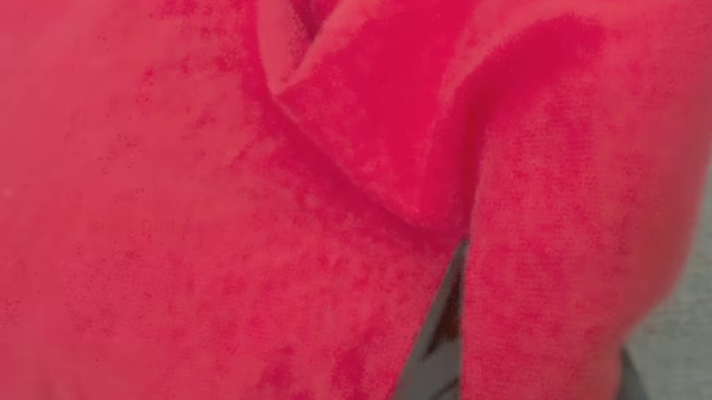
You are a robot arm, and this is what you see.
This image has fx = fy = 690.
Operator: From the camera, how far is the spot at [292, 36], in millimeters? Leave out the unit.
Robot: 154
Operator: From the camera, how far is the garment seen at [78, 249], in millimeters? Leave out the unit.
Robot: 162
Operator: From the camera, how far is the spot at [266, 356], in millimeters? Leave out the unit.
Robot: 146
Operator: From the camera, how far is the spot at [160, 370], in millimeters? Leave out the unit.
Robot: 153
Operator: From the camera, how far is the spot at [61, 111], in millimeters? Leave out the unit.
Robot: 167
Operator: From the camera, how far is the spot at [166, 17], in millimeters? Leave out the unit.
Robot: 164
